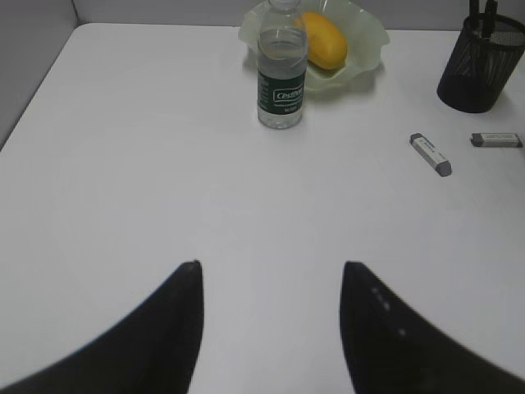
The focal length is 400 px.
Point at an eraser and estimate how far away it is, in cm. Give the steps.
Location: (425, 148)
Endpoints: (411, 135), (450, 173)
Size in pixels = √((450 - 411)² + (173 - 135)²) = 54 px
Physical size ≈ 6.5 cm
Depth = focal length · physical size / size in pixels = 400 · 6.5 / 54 = 48.1 cm
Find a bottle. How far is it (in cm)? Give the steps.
Location: (283, 44)
Endpoints: (257, 64), (306, 64)
Size in pixels = 306 - 257 = 49 px
Physical size ≈ 5.6 cm
Depth = focal length · physical size / size in pixels = 400 · 5.6 / 49 = 45.7 cm
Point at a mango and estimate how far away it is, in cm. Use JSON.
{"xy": [326, 43], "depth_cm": 57.1}
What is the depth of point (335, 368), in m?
0.328
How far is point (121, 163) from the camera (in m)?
0.471
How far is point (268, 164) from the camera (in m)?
0.477
